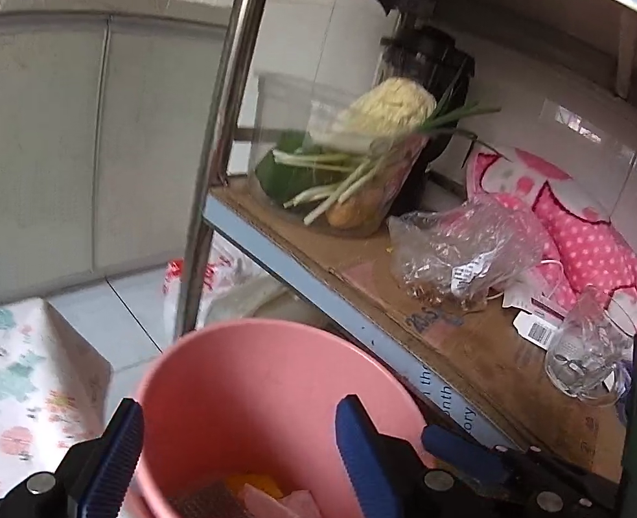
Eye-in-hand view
Operator: How distant is pixel x=427, y=156 from pixel x=180, y=347 (cm)?
Robot: roughly 42.5 centimeters
Operator: How distant is pixel x=166, y=146 from pixel x=503, y=46 (cm)?
Robot: roughly 79.9 centimeters
Operator: How distant is pixel x=385, y=32 from pixel x=519, y=343 (cm)?
Robot: roughly 63.4 centimeters
Operator: Pixel x=321, y=272 or pixel x=503, y=46: which one is nearer the camera?
Robot: pixel x=321, y=272
Operator: Can you tell me whether pixel x=166, y=146 or pixel x=519, y=343 is closer to the camera?
Robot: pixel x=519, y=343
Operator: pixel x=385, y=32 or pixel x=180, y=347 nearer to camera
Robot: pixel x=180, y=347
